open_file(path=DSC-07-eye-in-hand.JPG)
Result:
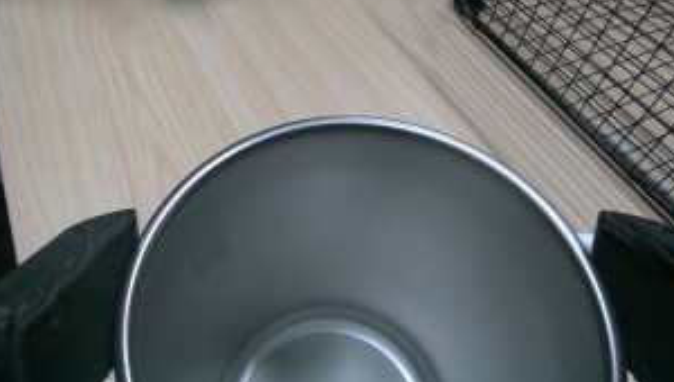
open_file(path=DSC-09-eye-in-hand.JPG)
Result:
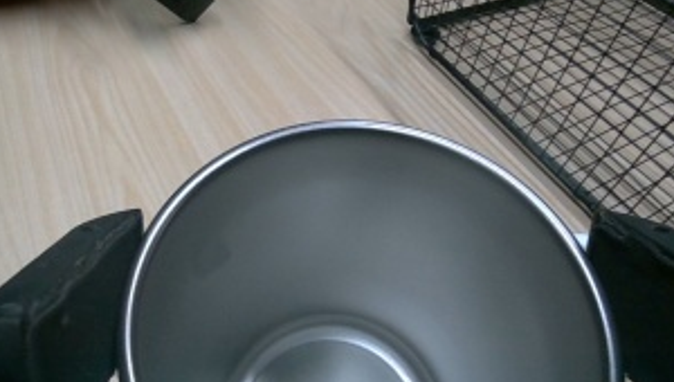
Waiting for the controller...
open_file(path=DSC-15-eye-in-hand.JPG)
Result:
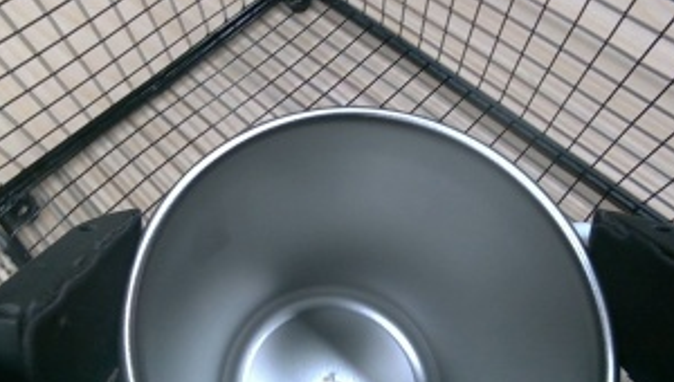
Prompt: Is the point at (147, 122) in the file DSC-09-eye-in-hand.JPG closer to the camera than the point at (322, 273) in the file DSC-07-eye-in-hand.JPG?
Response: Nope

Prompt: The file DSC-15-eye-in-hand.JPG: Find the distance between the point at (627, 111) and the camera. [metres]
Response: 0.241 m

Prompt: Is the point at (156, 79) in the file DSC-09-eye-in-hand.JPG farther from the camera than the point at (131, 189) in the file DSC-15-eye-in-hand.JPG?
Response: Yep

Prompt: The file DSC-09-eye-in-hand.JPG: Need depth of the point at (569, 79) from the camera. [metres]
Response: 0.322 m

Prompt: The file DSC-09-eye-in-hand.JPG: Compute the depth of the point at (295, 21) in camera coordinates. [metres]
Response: 0.345 m

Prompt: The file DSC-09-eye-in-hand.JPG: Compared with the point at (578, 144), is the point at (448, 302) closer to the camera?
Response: Yep

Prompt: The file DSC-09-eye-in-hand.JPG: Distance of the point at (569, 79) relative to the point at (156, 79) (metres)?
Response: 0.262 m

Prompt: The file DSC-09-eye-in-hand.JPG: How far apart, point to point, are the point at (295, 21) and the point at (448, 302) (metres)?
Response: 0.288 m

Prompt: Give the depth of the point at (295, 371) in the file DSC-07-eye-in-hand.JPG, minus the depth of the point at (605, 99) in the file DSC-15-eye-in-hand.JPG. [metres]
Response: -0.137 m

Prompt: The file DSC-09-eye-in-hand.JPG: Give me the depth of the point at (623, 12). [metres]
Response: 0.388 m

